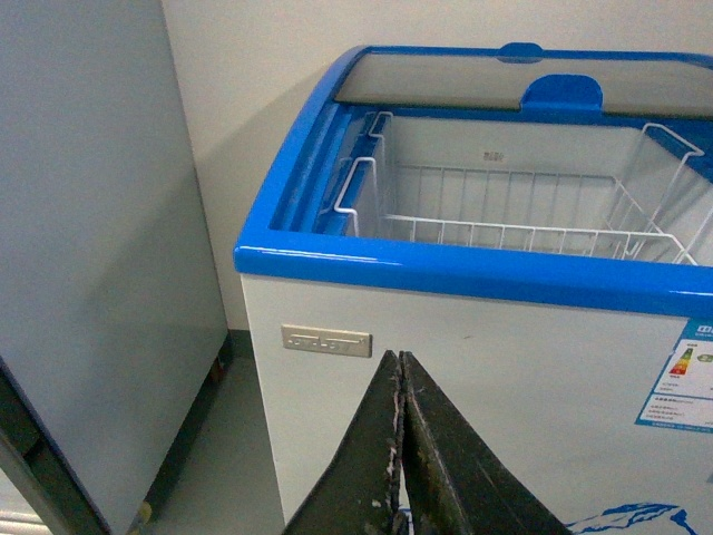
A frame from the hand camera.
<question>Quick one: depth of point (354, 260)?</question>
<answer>0.300 m from the camera.</answer>
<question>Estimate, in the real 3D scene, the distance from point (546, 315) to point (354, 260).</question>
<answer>Estimated: 0.135 m.</answer>
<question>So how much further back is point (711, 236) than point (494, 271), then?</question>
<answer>Close to 0.227 m.</answer>
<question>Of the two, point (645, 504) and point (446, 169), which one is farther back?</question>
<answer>Point (446, 169), I'd say.</answer>
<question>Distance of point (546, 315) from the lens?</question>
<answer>0.300 m from the camera.</answer>
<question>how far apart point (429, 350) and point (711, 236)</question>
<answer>They're about 0.413 m apart.</answer>
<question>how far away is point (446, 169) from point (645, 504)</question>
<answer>Somewhere around 0.573 m.</answer>
